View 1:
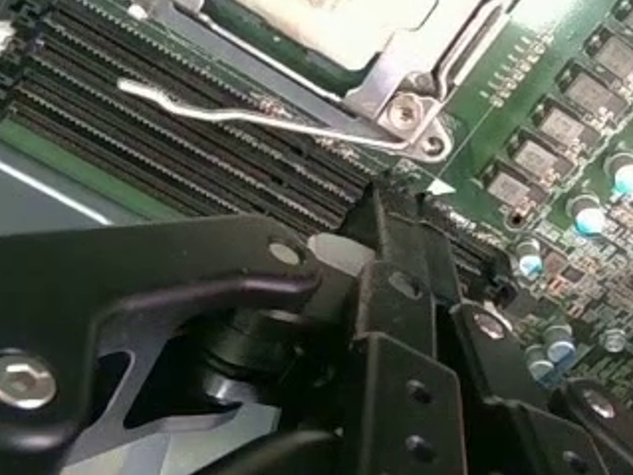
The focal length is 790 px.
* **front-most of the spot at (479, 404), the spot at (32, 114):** the spot at (479, 404)
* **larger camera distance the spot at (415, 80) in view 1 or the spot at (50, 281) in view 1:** the spot at (415, 80) in view 1
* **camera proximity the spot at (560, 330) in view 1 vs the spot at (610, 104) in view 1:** the spot at (610, 104) in view 1
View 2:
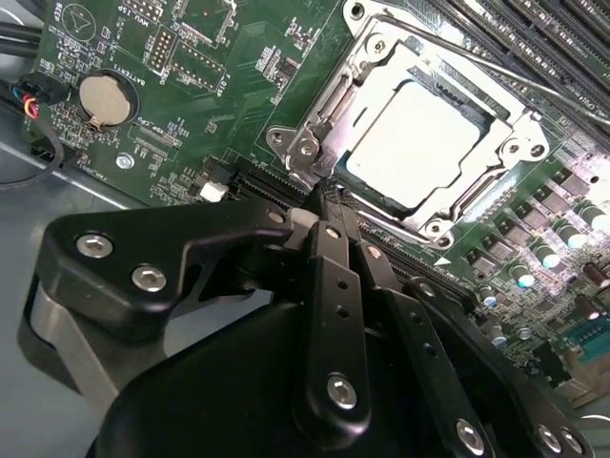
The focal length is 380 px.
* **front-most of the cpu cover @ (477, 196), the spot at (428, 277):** the cpu cover @ (477, 196)
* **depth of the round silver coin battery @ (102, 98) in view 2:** 15 cm
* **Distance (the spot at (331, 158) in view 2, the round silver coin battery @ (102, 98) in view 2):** 9 cm
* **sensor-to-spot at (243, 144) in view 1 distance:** 21 cm
